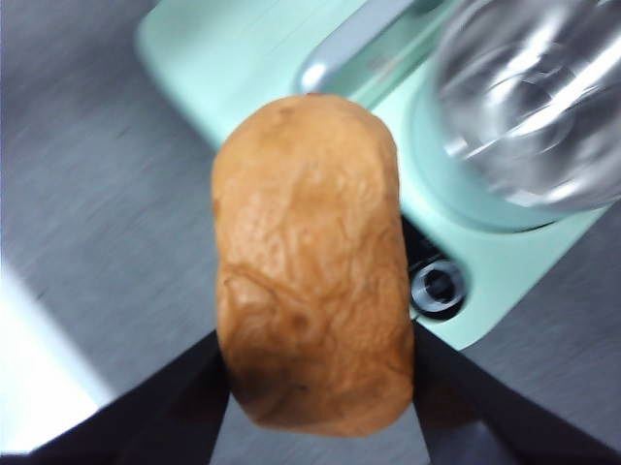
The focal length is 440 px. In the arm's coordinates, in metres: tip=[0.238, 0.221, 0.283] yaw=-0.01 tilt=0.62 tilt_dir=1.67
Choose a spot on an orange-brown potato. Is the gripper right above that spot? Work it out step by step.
Orange-brown potato: at (310, 262)
Where the gripper would land: (321, 335)
Offset right in the picture ≈ -0.001 m
Offset up in the picture ≈ 0.015 m
Picture right, in the arm's axes = (cos(yaw), sin(yaw)) = (cos(-0.01), sin(-0.01)) = (1.000, -0.010)
Picture up, in the arm's axes = (-sin(yaw), cos(yaw)) = (0.010, 1.000)
Move = offset right × picture right + offset up × picture up = -0.001 × (1.000, -0.010) + 0.015 × (0.010, 1.000) = (-0.001, 0.015) m
Goal = tip + move = (0.238, 0.221) + (-0.001, 0.015) = (0.237, 0.236) m
Length of the move = √((-0.001)² + 0.015²) = 0.015 m
Lined up (within 0.02 m)? 0.015 < 0.02, so yes
